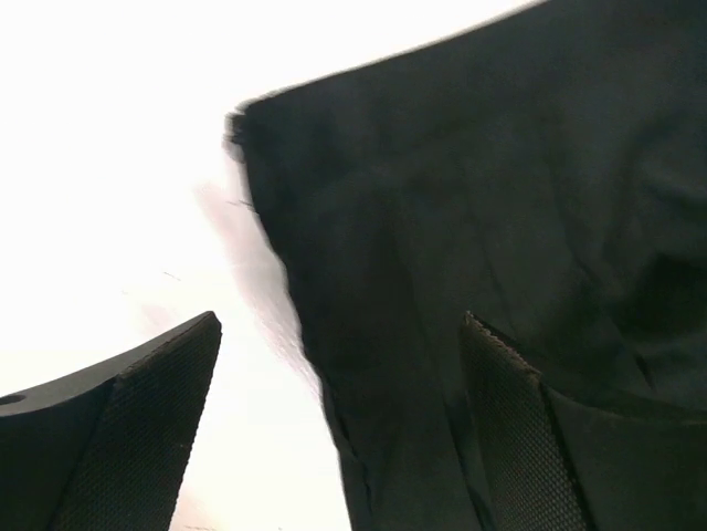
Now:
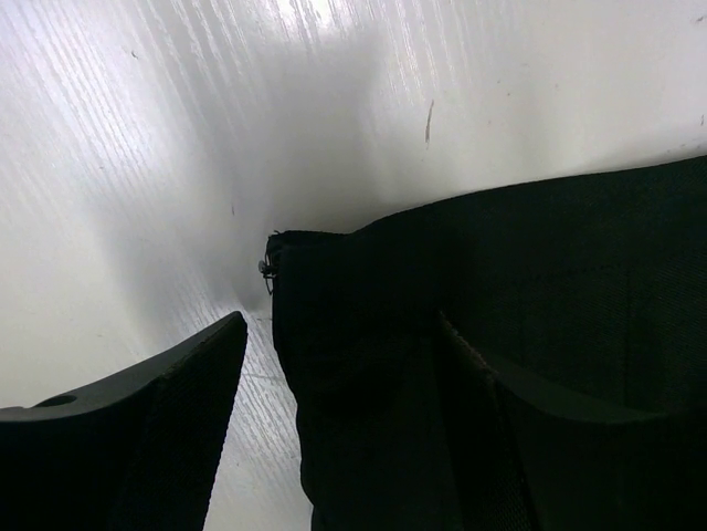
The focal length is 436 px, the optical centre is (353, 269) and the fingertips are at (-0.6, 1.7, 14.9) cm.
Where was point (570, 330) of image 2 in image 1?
[503, 167]
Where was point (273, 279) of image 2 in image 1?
[242, 145]
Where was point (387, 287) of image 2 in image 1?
[340, 148]
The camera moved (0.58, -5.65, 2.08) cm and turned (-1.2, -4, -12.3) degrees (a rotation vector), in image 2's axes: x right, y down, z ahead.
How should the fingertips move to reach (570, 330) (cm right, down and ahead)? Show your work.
In image 1: (503, 167)
Lens distortion: small
With the camera's turn undone = (503, 167) rotated by (1.2, 4, 12.3) degrees = (559, 193)
Parallax in y = 193 - 330 = -137 px
Pixels from centre = 193 - 269 = -76 px
Depth = (focal length × move down - pixels from centre × move ahead) / parallax = (436 × (-5.65) - (-76) × 2.08) / (-137) = (-2463.4 - (-158.08)) / (-137) = -2305.32 / (-137) = 16.8 cm
Right of the camera = (x - centre x) × depth / focal length = (570 - 353) × 16.8 / 436 = 8.4 cm
Down from the camera = (y - centre y) × depth / focal length = (330 - 269) × 16.8 / 436 = 2.4 cm
Offset = (right, down, depth) - fingertips = (8.4, 2.4, 16.8) - (-0.6, 1.7, 14.9) = (9.0, 0.7, 1.9) cm
Between the fingers? no
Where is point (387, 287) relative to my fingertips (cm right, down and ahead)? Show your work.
In image 1: (340, 148)
Lens distortion: small
With the camera's turn undone = (340, 148) rotated by (1.2, 4, 12.3) degrees = (398, 141)
Parallax in y = 141 - 287 = -146 px
Pixels from centre = 141 - 269 = -128 px
Depth = (focal length × move down - pixels from centre × move ahead) / parallax = (436 × (-5.65) - (-128) × 2.08) / (-146) = (-2463.4 - (-266.24)) / (-146) = -2197.16 / (-146) = 15.0 cm
Right of the camera = (x - centre x) × depth / focal length = (387 - 353) × 15.0 / 436 = 1.2 cm
Down from the camera = (y - centre y) × depth / focal length = (287 - 269) × 15.0 / 436 = 0.6 cm
Offset = (right, down, depth) - fingertips = (1.2, 0.6, 15.0) - (-0.6, 1.7, 14.9) = (1.8, -1.1, 0.1) cm
Between the fingers? maybe
